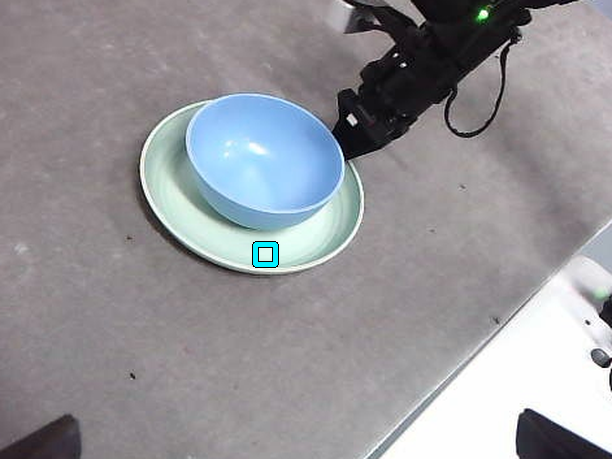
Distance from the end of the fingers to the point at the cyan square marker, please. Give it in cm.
38.5
